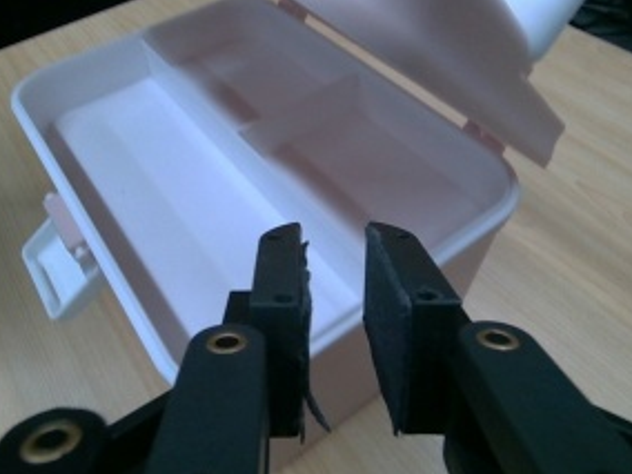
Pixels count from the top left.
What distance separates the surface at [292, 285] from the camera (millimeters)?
80 millimeters.
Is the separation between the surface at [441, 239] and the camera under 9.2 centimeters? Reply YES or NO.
NO.
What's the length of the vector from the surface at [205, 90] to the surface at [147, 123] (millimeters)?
39 millimeters.
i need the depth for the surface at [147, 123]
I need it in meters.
0.262 meters.
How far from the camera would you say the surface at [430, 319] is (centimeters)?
7.3 centimeters.
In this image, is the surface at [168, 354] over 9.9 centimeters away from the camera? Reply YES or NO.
YES.
